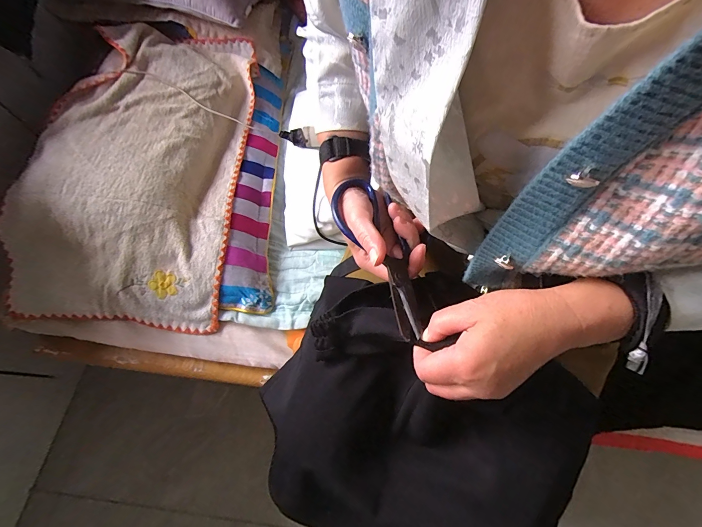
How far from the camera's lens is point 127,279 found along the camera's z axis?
0.52m

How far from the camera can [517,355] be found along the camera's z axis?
0.735 ft

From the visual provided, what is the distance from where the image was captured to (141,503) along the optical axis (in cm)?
79.5

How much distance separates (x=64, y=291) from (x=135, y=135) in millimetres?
278

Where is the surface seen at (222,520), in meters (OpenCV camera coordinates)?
(-0.290, 0.583, 0.758)

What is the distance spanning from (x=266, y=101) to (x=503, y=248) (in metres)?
0.65

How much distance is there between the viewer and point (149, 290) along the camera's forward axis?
52.6cm

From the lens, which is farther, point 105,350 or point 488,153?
point 105,350

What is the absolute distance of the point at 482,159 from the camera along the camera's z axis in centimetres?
24.6

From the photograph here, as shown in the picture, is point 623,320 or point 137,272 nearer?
point 623,320

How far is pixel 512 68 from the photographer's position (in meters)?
0.20

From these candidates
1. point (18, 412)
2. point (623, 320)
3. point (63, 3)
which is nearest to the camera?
point (623, 320)

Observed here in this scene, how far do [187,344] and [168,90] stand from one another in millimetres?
457

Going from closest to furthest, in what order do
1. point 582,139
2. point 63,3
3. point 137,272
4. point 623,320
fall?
point 582,139 < point 623,320 < point 137,272 < point 63,3

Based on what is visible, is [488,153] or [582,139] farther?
[488,153]

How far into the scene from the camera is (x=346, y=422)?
1.279 ft

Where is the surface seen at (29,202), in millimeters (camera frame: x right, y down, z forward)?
(-469, -90, 494)

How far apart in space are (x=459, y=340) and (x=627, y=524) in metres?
0.95

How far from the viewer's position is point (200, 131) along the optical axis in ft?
1.98

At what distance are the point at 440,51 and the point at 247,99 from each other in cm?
60.7

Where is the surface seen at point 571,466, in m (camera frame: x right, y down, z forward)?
(0.257, 0.235, 0.379)

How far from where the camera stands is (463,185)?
0.23 meters

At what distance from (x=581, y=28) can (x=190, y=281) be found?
53.3 cm
